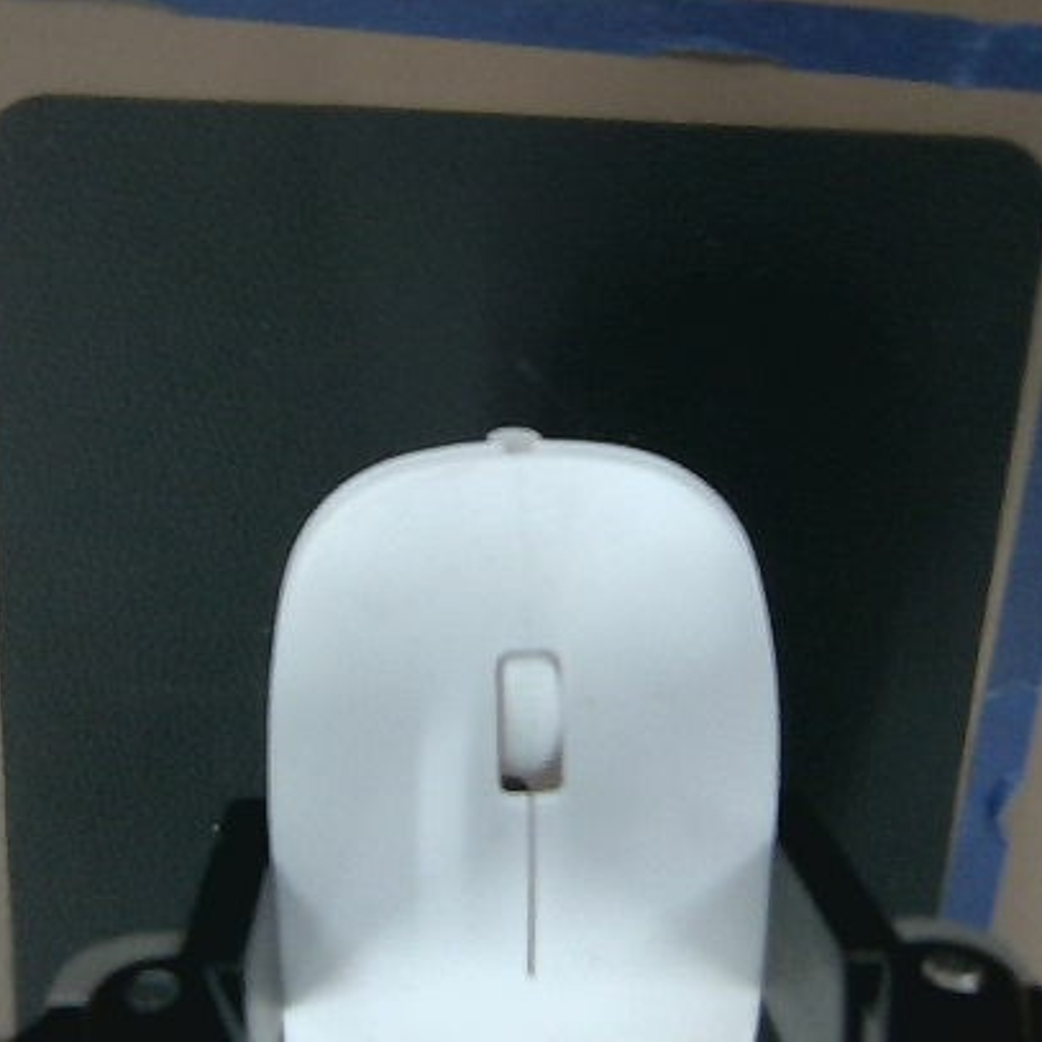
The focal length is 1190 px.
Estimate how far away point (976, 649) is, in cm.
20.2
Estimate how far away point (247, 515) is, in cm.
19.2
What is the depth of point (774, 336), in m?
0.189
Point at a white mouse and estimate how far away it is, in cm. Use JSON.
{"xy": [526, 733], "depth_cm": 13.8}
